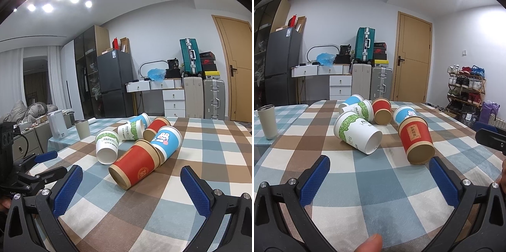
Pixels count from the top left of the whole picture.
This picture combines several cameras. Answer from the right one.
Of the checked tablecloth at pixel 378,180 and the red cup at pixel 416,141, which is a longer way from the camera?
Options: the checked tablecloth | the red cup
the red cup
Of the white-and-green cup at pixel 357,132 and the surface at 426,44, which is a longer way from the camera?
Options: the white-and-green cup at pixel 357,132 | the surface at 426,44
the surface at 426,44
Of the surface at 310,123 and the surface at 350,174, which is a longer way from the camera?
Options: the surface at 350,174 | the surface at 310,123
the surface at 310,123
